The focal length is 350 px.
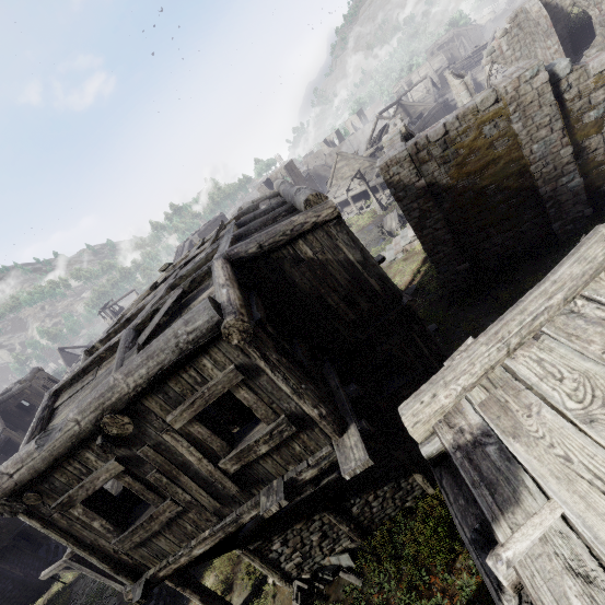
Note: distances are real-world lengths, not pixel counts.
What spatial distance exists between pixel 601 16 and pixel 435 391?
20263 millimetres

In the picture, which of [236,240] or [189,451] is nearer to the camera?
[189,451]

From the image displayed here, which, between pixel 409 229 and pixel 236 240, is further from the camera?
pixel 409 229

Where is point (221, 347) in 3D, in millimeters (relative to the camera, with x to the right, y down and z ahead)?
(-1149, 648, 4992)

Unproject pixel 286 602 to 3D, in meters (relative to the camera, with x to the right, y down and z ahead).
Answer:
(-0.47, 8.53, 9.58)

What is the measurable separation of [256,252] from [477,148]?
1095cm

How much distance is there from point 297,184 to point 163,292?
184 ft

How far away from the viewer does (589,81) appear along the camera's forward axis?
38.1ft

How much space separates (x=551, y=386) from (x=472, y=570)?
709 centimetres

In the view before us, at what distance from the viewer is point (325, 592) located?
901 centimetres

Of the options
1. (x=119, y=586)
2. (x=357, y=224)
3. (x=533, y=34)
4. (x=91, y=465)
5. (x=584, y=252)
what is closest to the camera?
(x=584, y=252)

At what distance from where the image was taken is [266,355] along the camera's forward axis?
16.6 feet

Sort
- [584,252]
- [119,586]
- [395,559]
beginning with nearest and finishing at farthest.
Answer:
[584,252] → [395,559] → [119,586]

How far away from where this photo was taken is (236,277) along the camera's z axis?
681 cm

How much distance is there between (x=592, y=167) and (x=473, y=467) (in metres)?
15.2

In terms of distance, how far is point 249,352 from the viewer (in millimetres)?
5051

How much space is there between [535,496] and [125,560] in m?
6.78

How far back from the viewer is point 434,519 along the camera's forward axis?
8603 mm

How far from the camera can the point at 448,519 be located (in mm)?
8076

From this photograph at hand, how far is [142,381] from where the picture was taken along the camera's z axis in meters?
4.91

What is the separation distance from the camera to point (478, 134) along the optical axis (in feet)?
42.8

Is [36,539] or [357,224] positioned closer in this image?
[36,539]

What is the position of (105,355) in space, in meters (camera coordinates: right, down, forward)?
(-3.90, 1.06, 7.02)
